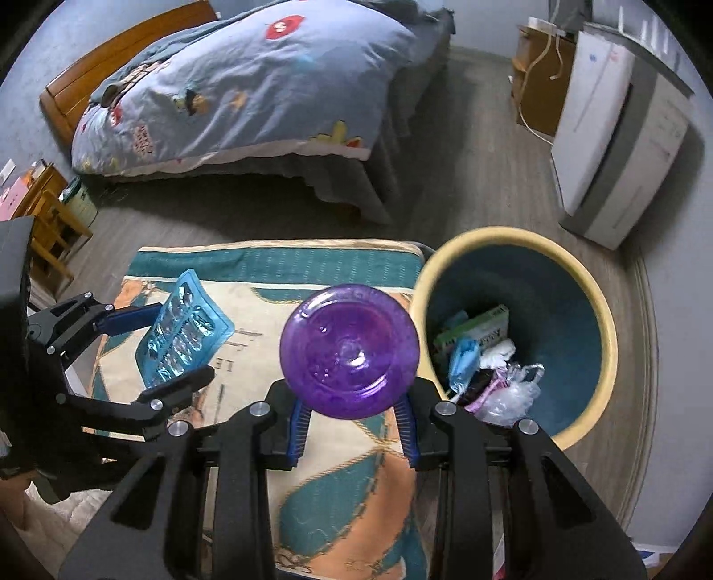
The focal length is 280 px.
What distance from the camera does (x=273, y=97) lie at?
34.7cm

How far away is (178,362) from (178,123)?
688mm

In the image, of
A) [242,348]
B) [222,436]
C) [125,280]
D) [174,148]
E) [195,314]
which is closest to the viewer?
[222,436]

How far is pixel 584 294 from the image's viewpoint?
25.2 cm

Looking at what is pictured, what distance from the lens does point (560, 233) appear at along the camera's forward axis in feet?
1.958

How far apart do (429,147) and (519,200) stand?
0.357 meters

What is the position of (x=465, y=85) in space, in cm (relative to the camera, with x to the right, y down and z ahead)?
(66.0, -121.0, 116.6)

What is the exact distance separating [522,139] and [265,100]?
3.326ft

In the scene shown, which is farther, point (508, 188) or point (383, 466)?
point (508, 188)

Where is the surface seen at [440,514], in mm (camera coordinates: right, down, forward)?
(21, 52, 47)

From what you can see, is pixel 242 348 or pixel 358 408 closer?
pixel 358 408

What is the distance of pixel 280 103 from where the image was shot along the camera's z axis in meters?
0.346

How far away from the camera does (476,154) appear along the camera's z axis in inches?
31.04

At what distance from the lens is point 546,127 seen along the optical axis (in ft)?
2.709

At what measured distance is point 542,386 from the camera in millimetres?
330

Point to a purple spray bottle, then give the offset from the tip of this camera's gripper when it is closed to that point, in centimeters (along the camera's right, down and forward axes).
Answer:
[350, 353], offset (-0.2, -1.8, -4.9)

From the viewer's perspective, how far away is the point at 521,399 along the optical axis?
318 millimetres

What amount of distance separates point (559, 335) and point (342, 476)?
340 mm

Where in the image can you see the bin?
(593, 312)
